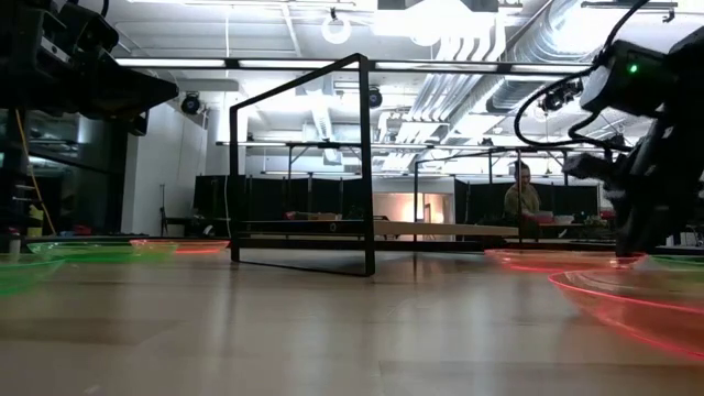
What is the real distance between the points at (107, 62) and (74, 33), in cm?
4.6
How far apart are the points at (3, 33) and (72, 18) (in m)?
0.07
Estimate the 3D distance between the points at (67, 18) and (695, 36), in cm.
66.1
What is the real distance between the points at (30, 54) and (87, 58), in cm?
6.5
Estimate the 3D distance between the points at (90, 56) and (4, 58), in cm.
9.0
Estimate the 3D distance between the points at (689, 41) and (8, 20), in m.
0.72
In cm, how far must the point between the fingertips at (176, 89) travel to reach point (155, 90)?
2.1
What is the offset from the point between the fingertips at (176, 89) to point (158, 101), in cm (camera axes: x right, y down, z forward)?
-2.1, 1.2, 0.3
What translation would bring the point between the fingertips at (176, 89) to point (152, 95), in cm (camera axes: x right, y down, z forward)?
-2.0, 1.0, -1.2
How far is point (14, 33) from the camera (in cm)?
29.7
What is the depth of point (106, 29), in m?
0.40
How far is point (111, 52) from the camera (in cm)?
43.2
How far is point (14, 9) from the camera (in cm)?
37.4
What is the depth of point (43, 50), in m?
0.30
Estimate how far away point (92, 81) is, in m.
0.35
